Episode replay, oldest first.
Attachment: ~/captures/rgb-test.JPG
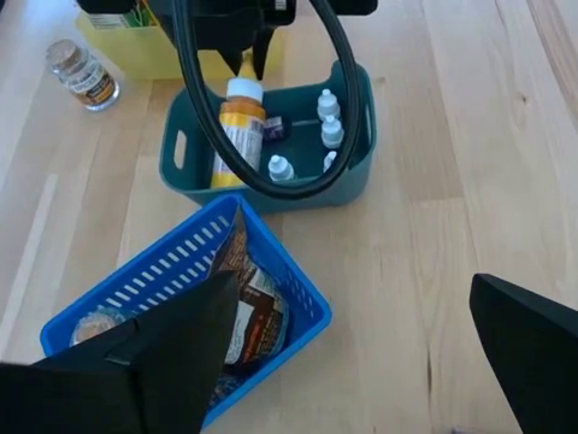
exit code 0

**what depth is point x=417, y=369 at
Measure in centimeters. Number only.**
24.6

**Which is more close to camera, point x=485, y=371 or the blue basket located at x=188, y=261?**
point x=485, y=371

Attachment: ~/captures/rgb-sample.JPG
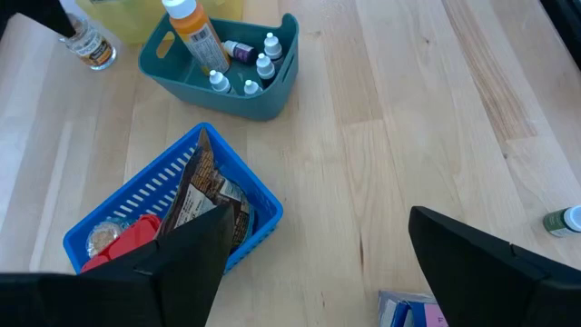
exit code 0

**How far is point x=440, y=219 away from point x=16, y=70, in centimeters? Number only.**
56.4

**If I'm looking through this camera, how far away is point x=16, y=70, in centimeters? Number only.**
41.2

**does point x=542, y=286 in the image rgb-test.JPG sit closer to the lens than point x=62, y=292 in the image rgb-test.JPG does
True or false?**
true

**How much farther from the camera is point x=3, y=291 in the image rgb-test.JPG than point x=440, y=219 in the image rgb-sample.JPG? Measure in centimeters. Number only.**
25.4

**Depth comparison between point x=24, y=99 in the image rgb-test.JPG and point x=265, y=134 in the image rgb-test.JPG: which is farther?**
point x=24, y=99 in the image rgb-test.JPG

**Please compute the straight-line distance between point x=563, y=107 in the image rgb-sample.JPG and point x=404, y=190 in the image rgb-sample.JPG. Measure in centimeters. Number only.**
16.7

